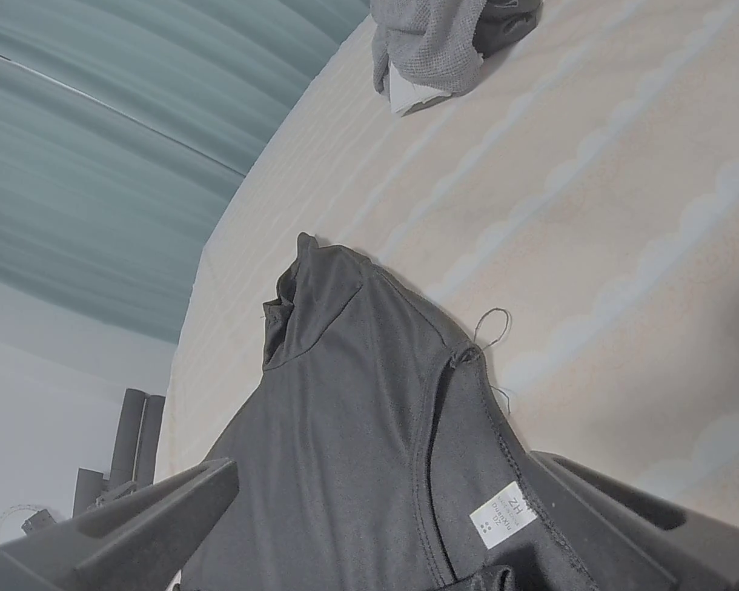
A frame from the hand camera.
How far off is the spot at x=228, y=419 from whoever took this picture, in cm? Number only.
42

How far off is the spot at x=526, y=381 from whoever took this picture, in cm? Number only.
14

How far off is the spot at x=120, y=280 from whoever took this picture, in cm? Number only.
183

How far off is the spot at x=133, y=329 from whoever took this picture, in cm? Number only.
220

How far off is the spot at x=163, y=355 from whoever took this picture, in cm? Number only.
233

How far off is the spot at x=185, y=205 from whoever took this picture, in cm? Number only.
156

